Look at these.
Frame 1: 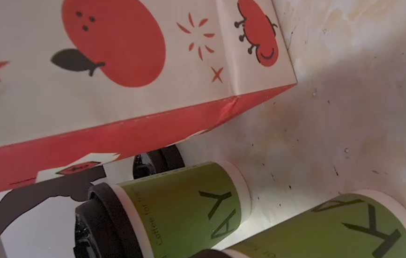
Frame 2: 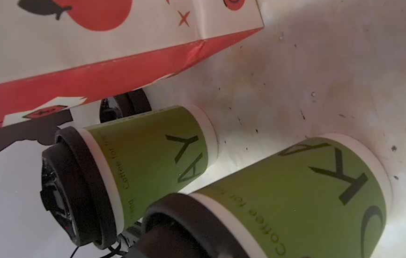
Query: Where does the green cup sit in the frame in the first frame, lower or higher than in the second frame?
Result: lower
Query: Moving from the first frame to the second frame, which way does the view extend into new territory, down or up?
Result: down
